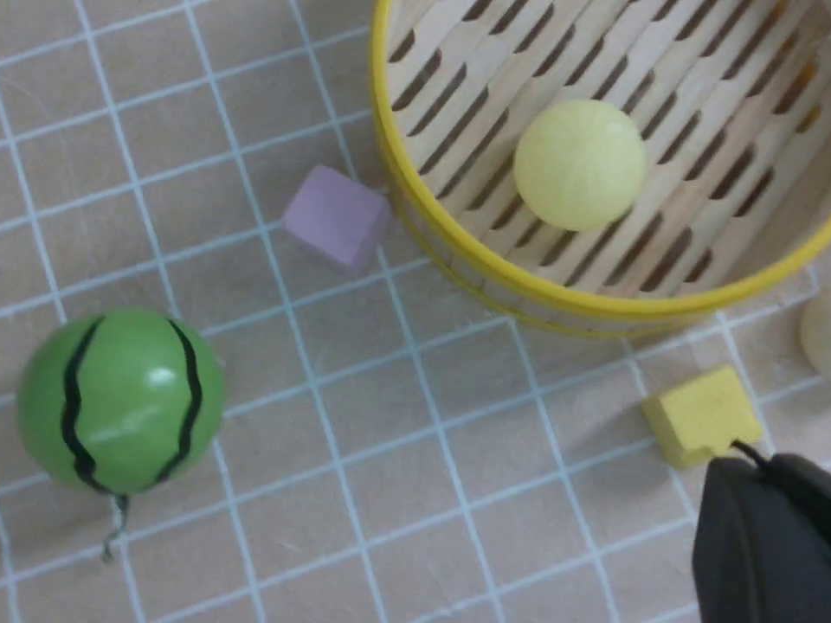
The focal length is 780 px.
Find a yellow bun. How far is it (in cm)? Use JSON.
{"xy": [580, 161], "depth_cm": 31.5}
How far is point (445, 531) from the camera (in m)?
0.35
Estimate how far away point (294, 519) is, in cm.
34.8
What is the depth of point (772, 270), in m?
0.31
